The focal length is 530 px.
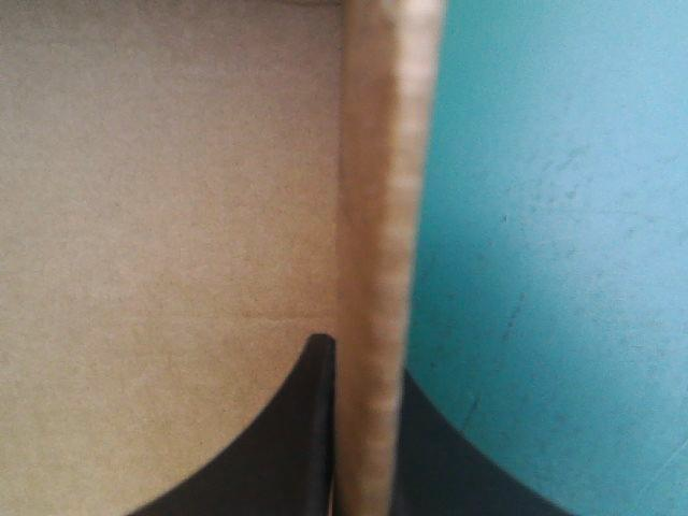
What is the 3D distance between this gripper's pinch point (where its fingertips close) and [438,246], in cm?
15.8

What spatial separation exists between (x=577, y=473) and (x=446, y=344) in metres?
0.08

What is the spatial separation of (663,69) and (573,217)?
7.9 cm

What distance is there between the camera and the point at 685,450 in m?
0.22

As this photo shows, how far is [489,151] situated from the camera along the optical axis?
10.67 inches

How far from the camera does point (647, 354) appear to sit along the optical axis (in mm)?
229

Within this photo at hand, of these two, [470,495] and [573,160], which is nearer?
[470,495]

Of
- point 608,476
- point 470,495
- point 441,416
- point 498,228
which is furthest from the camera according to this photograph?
point 498,228

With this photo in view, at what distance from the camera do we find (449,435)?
0.08 meters

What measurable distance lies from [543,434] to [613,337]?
53 millimetres

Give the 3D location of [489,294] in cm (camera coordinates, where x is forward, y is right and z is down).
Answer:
(25.8, 7.1, 3.0)

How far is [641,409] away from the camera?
0.23 meters

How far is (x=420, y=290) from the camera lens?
0.888ft

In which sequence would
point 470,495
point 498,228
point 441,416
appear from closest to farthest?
point 470,495 → point 441,416 → point 498,228

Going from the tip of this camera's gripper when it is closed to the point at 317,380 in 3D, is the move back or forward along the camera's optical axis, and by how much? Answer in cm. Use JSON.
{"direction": "back", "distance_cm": 2.7}

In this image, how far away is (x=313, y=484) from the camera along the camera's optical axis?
0.07m

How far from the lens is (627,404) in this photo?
0.749 feet

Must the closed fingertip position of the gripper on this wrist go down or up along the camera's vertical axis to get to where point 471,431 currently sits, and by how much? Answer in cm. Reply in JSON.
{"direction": "down", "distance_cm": 6.1}

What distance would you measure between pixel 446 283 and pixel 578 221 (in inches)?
2.66

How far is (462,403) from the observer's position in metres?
0.25

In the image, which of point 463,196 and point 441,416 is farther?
point 463,196

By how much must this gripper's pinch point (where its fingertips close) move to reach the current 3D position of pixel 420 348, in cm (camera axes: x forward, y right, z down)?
(14.3, 3.8, 2.6)

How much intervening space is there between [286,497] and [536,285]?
8.37 inches

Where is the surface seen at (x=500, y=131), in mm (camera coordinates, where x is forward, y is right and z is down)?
(271, 80, -51)

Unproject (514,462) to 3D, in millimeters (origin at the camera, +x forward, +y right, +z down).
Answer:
(241, 77, 103)

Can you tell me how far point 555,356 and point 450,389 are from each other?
0.05 m

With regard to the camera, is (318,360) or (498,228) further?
(498,228)
